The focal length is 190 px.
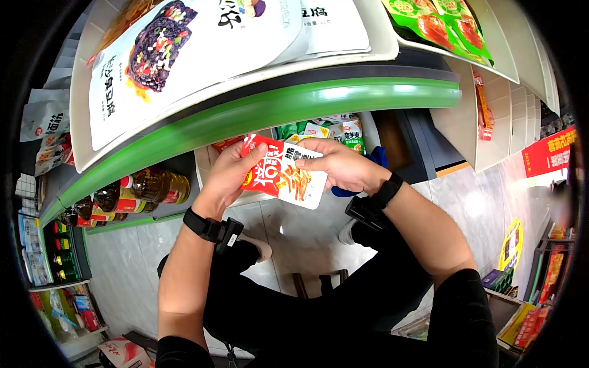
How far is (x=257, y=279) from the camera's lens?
72.2 centimetres

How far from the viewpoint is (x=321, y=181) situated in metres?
0.305

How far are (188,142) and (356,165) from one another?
0.219m

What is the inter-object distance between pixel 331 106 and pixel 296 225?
61.8cm

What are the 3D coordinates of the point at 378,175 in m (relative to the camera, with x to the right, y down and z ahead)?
(0.120, -0.012, 0.251)

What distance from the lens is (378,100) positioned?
18.4 centimetres

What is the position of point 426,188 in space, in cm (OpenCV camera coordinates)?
(62.9, 2.1, 73.7)

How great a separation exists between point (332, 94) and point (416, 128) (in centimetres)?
30.6

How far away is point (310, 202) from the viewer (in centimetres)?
30.2

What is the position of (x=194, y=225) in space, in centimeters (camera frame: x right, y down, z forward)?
(-14.6, 6.0, 24.5)

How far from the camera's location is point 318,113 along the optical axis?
0.192 meters

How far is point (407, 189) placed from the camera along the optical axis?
238 millimetres

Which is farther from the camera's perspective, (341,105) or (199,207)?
(199,207)

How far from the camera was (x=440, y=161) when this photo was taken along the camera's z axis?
34.3 centimetres

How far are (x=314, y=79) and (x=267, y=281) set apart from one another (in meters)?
0.767

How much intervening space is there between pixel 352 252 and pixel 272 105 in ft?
2.335

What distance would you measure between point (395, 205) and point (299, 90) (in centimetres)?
20.6

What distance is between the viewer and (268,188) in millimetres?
289

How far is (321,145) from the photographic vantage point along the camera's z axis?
290 millimetres

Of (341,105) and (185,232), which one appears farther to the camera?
(185,232)
